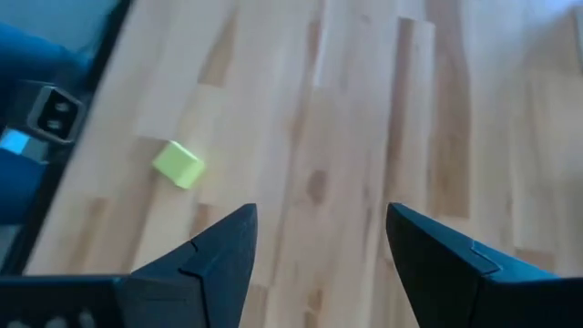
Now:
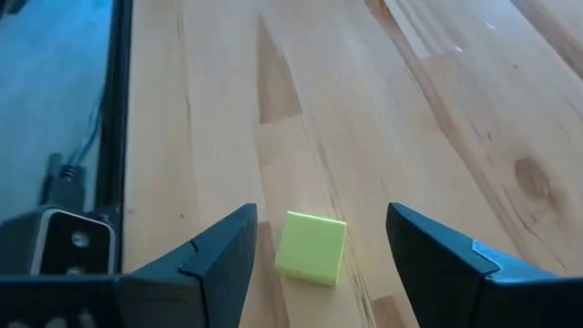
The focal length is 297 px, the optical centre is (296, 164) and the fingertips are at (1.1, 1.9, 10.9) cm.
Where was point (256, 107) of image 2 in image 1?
[199, 71]
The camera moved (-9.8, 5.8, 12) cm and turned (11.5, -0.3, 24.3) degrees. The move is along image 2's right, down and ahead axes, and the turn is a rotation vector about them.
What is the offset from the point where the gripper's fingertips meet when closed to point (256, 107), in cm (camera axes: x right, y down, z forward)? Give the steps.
Same point in image 1: (199, 71)
Lens distortion: small
Corrected for the turn = (199, 71) rotated by (-11.5, 0.3, -24.3) degrees = (187, 177)
Parallax in y = 177 − 107 = 70 px
Pixels from centre = 177 − 164 = 13 px
Depth = (focal length × move down − pixels from centre × move ahead) / parallax = (297 × 5.8 − 13 × 12) / 70 = (1722.6 − 156) / 70 = 1566.6 / 70 = 22.4 cm
Right of the camera = (x − centre x) × depth / focal length = (256 − 296) × 22.4 / 297 = -3.0 cm
Down from the camera = (y − centre y) × depth / focal length = (107 − 164) × 22.4 / 297 = -4.3 cm
From the fingertips = (right, down, depth) − fingertips = (-3.0, -4.3, 22.4) − (1.1, 1.9, 10.9) = (-4.1, -6.2, 11.5) cm
Between the fingers? no
